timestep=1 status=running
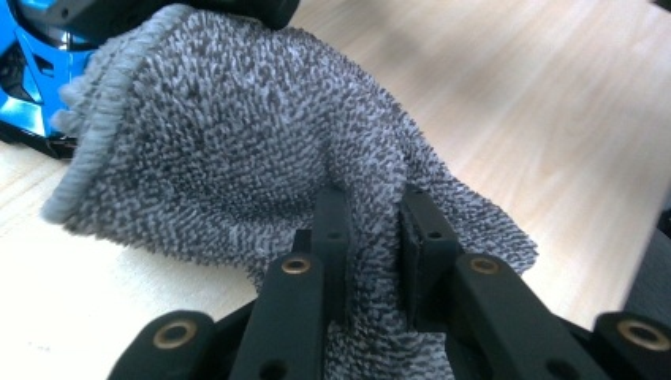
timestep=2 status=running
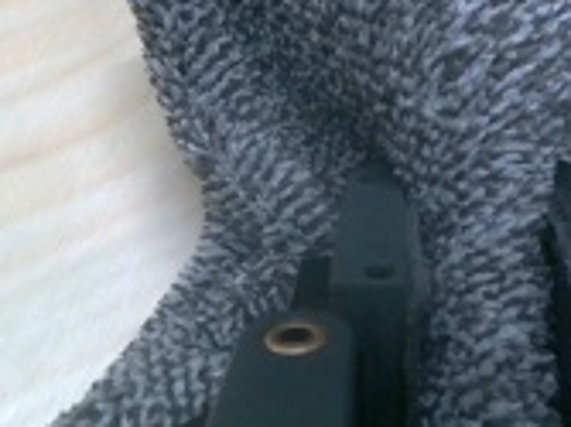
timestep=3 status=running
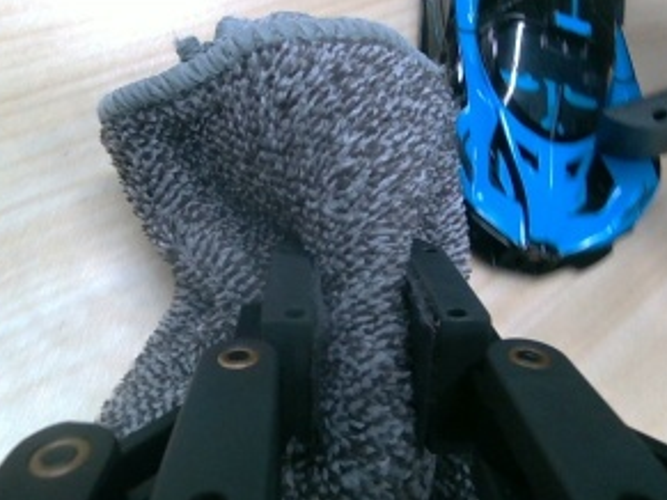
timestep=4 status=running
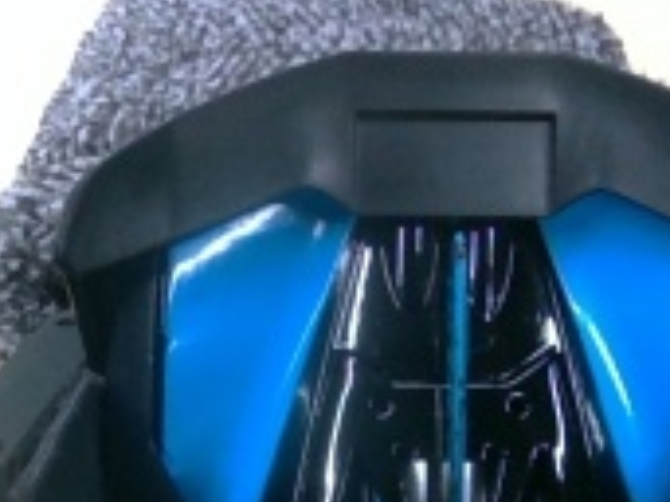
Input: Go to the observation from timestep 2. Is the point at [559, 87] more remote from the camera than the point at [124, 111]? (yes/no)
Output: no
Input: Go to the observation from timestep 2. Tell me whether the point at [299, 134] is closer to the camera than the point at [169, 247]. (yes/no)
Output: yes
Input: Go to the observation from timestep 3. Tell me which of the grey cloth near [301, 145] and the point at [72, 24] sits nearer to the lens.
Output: Closer: the grey cloth near [301, 145]
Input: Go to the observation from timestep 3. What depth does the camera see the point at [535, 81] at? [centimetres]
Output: The camera is 14.3 centimeters from the point at [535, 81].
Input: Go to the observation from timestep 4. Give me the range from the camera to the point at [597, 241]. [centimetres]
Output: It's 7.4 centimeters away.
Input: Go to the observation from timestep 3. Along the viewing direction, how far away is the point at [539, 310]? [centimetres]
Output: The depth is 14.5 centimeters.
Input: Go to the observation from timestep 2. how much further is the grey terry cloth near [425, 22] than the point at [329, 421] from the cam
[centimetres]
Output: 2.2 centimeters, approximately.
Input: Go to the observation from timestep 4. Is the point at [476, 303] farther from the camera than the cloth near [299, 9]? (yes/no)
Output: no
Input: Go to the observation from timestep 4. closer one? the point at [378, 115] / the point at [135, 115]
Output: The point at [378, 115].
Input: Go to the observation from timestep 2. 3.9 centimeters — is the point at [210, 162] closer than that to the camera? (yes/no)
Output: no
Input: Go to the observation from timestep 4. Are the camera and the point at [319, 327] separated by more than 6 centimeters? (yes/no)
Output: yes
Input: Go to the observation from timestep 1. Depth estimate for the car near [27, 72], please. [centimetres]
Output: The camera is 11.3 centimeters from the car near [27, 72].
